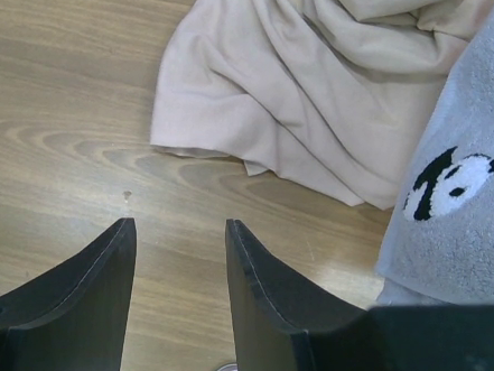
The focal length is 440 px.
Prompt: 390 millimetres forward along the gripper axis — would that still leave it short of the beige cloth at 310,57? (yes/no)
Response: no

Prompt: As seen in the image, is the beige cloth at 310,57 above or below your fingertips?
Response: The beige cloth at 310,57 appears above the fingertips in the image.

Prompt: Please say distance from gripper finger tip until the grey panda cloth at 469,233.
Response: The distance separating the grey panda cloth at 469,233 from the fingertips is 123 millimetres.

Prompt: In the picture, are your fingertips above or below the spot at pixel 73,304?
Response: The fingertips appear above the spot at pixel 73,304 in the picture.

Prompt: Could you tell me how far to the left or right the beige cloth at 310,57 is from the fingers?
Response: Laterally, the beige cloth at 310,57 lies away from the gripper tips by 95 millimetres to the right.

